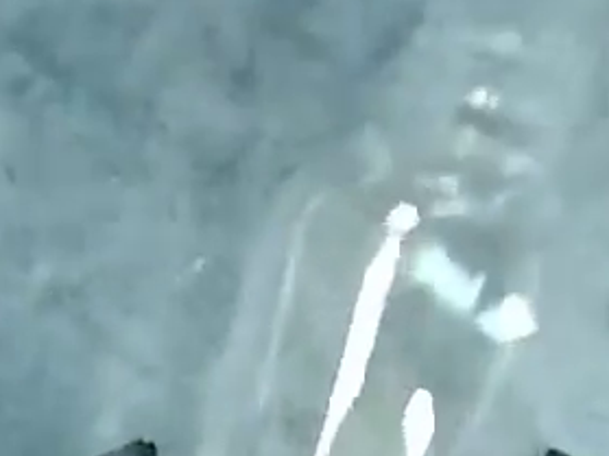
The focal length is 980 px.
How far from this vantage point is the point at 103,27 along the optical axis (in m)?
0.128

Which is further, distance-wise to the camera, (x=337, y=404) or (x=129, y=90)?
(x=337, y=404)

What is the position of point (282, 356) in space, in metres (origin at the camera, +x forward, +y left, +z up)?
(0.149, 0.003, -0.020)

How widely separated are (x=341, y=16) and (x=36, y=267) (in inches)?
2.28

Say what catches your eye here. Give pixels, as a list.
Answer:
- clear uncapped bottle [367,426]

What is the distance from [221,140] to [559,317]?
2.16 inches

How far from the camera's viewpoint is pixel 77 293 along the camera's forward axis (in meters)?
0.146

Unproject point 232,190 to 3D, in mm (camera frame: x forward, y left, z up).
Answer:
(137, 10, 5)

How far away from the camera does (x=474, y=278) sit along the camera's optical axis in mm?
141

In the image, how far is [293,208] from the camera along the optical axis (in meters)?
0.138

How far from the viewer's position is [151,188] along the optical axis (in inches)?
5.42

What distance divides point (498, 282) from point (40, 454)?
0.261 ft

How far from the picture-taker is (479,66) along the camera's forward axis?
12.8 cm

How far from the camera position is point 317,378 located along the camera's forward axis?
0.494ft

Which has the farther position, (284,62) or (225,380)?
(225,380)

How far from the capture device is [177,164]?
13.6 centimetres

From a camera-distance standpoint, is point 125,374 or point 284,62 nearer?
point 284,62
